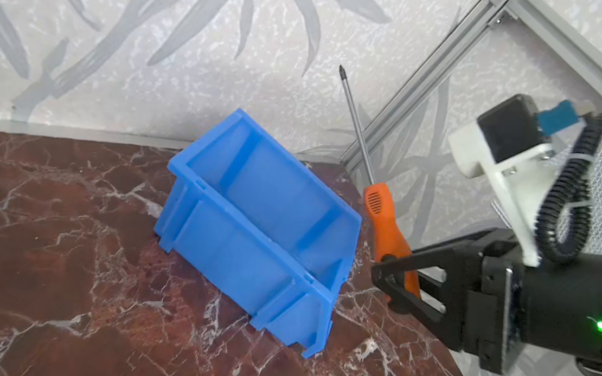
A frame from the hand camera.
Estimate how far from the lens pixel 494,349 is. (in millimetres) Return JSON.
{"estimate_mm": 213}
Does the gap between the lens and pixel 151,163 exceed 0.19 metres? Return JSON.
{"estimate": true}
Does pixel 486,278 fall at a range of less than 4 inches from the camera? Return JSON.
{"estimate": false}
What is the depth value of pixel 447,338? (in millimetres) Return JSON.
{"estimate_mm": 241}
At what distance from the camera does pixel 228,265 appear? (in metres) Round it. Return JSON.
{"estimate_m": 0.39}
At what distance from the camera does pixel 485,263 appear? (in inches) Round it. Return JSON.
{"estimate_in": 9}
